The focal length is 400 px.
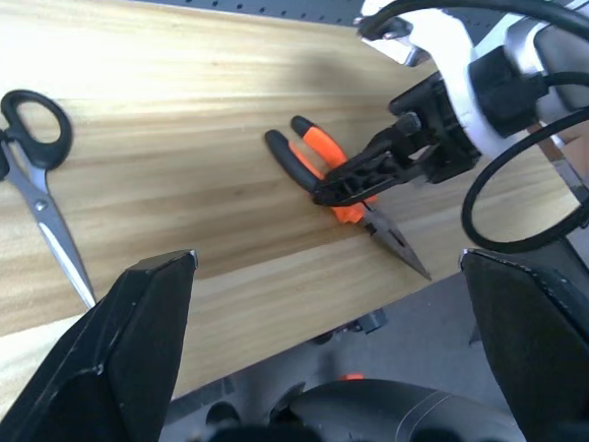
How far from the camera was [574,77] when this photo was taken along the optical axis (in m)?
0.18

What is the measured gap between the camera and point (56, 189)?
0.23 metres

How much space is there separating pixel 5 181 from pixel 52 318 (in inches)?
3.17

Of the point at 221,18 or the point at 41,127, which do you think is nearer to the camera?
the point at 41,127

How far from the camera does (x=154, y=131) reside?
0.898ft

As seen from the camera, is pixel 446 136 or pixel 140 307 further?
pixel 446 136

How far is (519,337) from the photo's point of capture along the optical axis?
0.08m

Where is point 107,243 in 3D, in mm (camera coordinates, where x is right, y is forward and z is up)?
(-105, 223, -13)

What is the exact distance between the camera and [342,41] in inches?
17.50

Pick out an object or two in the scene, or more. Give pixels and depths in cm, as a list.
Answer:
- pliers [326, 144]: 32.3 cm

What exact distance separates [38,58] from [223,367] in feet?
0.75

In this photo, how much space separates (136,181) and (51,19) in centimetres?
13.8

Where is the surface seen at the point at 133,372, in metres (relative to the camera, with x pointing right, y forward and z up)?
(-0.028, 0.068, -0.026)

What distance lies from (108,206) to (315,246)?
0.14m

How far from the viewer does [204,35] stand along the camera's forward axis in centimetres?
34.7

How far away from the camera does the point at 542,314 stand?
0.07m

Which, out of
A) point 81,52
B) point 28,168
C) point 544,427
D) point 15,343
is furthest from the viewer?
point 81,52

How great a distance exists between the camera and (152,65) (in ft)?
0.99
